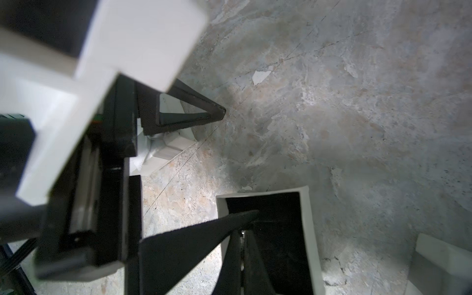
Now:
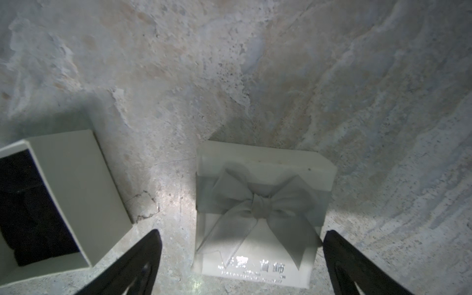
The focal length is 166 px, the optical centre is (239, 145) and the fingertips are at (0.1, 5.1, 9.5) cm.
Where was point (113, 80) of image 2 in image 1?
[335, 161]
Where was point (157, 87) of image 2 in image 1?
[374, 175]
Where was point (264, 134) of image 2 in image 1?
out of view
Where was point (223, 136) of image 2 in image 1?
[441, 234]
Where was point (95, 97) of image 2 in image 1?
[315, 169]
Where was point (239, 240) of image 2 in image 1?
out of view
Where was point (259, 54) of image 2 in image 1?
out of view
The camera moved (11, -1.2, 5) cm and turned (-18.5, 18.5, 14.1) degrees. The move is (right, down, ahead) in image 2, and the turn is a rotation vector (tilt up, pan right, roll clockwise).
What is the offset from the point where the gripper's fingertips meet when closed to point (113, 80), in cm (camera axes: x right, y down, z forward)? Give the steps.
Same point in image 1: (335, 161)
Lens distortion: small
With the camera's turn undone = (335, 161) rotated by (18.5, -18.5, -14.1) degrees = (270, 92)
Parallax in x = 270 - 113 = 157 px
Pixels from centre = 270 - 239 = 31 px
Depth = (focal length * move right - pixels from centre * move ahead) / parallax = (166 * 11 - 31 * 5) / 157 = (1826 - 155) / 157 = 1671 / 157 = 10.6 cm
Right of the camera ≈ -8.1 cm
Down from the camera ≈ -4.0 cm
Offset = (right, down, depth) - fingertips = (-8.1, -4.0, 10.6) - (0.1, 5.1, 9.5) = (-8.2, -9.1, 1.1) cm
Between the fingers? no
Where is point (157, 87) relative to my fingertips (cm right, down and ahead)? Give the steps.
Same point in image 1: (374, 175)
Lens distortion: small
With the camera's turn undone = (374, 175) rotated by (18.5, -18.5, -14.1) degrees = (300, 98)
Parallax in x = 300 - 157 = 143 px
Pixels from centre = 300 - 239 = 61 px
Depth = (focal length * move right - pixels from centre * move ahead) / parallax = (166 * 11 - 61 * 5) / 143 = (1826 - 305) / 143 = 1521 / 143 = 10.6 cm
Right of the camera ≈ -5.3 cm
Down from the camera ≈ -3.5 cm
Offset = (right, down, depth) - fingertips = (-5.3, -3.5, 10.6) - (0.1, 5.1, 9.5) = (-5.4, -8.6, 1.1) cm
Between the fingers? no
